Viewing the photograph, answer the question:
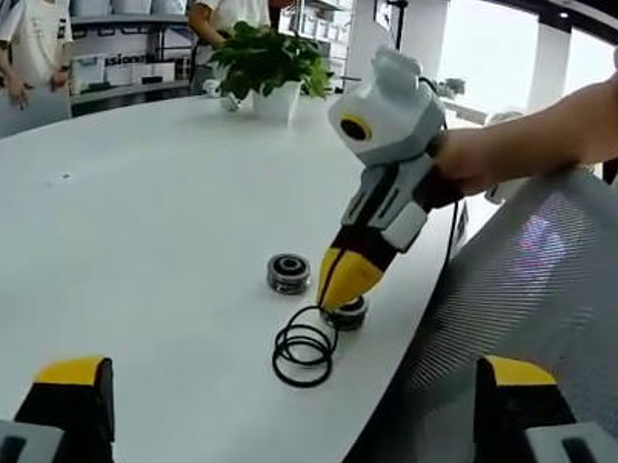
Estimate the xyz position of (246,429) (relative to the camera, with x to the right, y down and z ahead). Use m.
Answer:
(-0.039, 0.128, 0.178)

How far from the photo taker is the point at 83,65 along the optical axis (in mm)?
1648

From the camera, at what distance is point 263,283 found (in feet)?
1.012

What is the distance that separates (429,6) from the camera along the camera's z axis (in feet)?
14.706

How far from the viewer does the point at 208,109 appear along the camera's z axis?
1.021 meters

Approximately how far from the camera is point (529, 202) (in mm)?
291

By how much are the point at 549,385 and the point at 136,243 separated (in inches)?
14.87

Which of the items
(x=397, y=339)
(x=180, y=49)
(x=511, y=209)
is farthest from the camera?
(x=180, y=49)

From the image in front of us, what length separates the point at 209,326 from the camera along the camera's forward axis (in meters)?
0.252

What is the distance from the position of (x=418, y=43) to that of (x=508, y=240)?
587.6 centimetres

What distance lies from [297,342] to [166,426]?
0.121 metres

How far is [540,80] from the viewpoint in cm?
400.6

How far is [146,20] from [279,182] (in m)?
2.223

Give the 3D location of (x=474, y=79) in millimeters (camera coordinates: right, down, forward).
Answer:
(2836, -2553, 4573)

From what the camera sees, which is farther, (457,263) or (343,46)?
(343,46)

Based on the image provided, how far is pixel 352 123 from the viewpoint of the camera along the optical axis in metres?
0.229

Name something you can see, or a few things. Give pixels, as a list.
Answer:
- mesh chair (558, 303)

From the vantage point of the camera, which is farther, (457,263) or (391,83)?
(457,263)
